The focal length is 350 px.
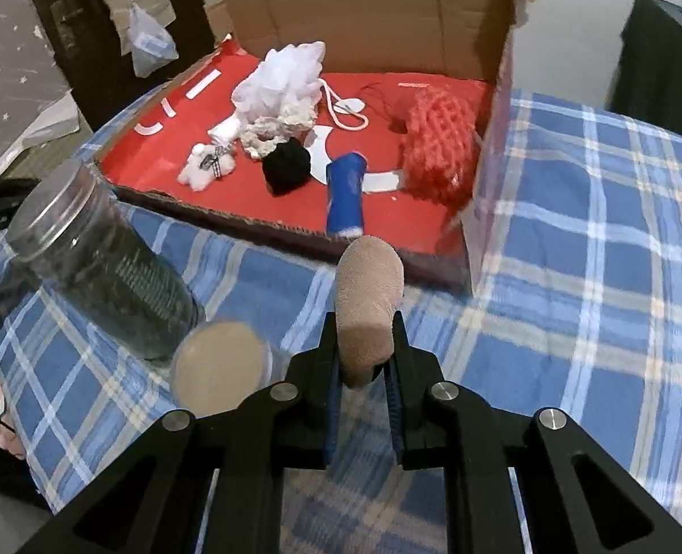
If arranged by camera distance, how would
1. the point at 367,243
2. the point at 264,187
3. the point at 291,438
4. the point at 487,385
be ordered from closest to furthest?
the point at 291,438
the point at 367,243
the point at 487,385
the point at 264,187

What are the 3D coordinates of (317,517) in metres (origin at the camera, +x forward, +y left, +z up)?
(0.136, 0.012, -0.113)

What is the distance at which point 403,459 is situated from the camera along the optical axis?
71 mm

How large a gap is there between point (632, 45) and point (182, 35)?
6.051ft

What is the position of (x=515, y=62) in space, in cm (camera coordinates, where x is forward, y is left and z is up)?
(96.3, -61.7, 74.6)

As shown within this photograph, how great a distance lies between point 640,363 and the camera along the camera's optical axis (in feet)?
0.431

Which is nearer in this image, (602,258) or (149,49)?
(602,258)

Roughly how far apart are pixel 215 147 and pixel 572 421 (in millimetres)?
340

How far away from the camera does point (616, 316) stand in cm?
15.0

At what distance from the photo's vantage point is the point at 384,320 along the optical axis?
3.90 inches

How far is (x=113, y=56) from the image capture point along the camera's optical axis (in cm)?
100.9

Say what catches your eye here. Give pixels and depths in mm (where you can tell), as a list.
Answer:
- beige plush roll (366, 302): 102 mm
- clear lidded jar (96, 262)

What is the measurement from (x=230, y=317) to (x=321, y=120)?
0.208 meters

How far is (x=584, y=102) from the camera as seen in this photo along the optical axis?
936mm

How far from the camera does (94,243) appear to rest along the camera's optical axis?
13.2 centimetres

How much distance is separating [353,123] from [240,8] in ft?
0.807

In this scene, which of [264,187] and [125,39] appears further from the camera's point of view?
[125,39]

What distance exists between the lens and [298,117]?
0.864 feet
